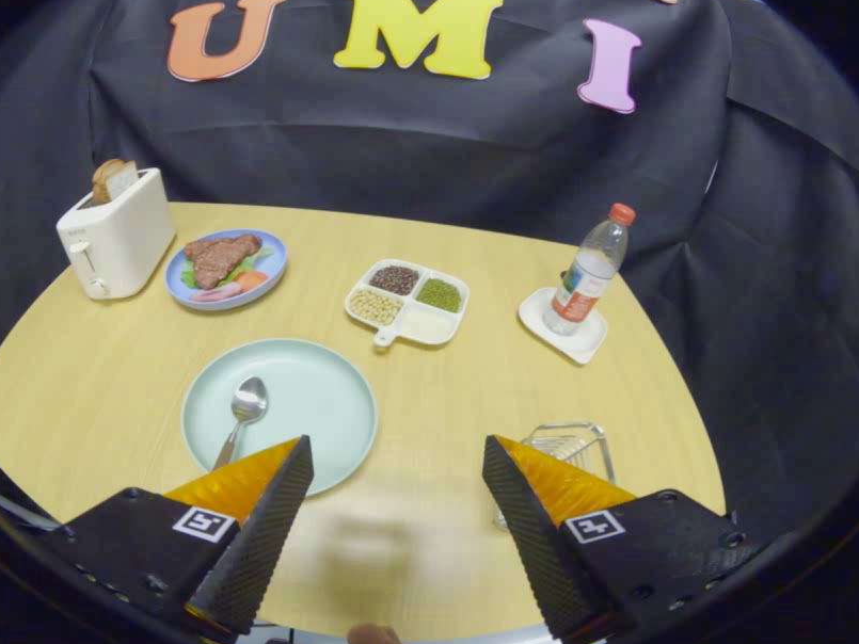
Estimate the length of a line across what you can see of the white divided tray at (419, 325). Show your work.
True size ≈ 16.6 cm
Edges: (350, 290), (459, 325)
Size in pixels = √((459 − 350)² + (325 − 290)²) = 114 px
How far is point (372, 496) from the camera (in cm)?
27.8
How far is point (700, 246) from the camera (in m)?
0.748
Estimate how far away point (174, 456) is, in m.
0.261
